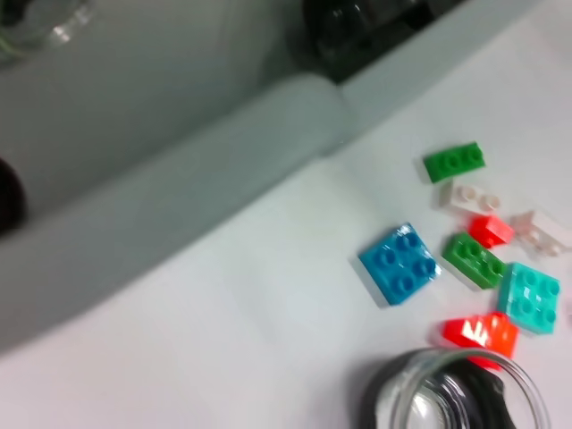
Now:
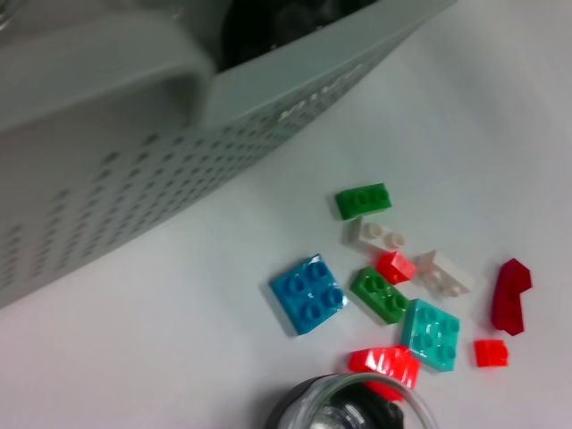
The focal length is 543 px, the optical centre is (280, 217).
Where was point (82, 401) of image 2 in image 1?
[190, 379]
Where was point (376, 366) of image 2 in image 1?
[473, 335]
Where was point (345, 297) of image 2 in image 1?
[438, 265]
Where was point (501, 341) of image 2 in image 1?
out of view
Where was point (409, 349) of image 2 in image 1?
[506, 314]
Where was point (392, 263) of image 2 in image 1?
[487, 227]
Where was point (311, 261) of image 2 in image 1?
[401, 231]
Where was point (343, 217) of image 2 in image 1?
[433, 180]
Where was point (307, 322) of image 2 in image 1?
[400, 293]
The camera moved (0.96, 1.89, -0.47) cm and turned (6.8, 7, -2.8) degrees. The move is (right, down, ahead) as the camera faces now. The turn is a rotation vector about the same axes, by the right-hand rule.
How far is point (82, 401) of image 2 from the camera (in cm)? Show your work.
In image 1: (190, 379)
Lens distortion: small
Without the rotation = (190, 379) rotated by (-6.8, -7, 2.8) degrees = (104, 452)
Disparity in y = 452 − 401 = 51 px
Pixels from centre = 452 − 217 = 235 px
Depth = (focal length × move down − pixels from centre × move ahead) ÷ disparity = (543 × 1.89 − 235 × (-0.47)) ÷ 51 = (1026.27 − (-110.45)) ÷ 51 = 1136.72 ÷ 51 = 22.3 cm
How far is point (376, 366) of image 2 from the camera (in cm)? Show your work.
In image 1: (473, 335)
Lens distortion: small
Without the rotation = (473, 335) rotated by (-6.8, -7, 2.8) degrees = (399, 407)
Disparity in y = 407 − 366 = 41 px
Pixels from centre = 407 − 217 = 190 px
Depth = (focal length × move down − pixels from centre × move ahead) ÷ disparity = (543 × 1.89 − 190 × (-0.47)) ÷ 41 = (1026.27 − (-89.3)) ÷ 41 = 1115.57 ÷ 41 = 27.2 cm
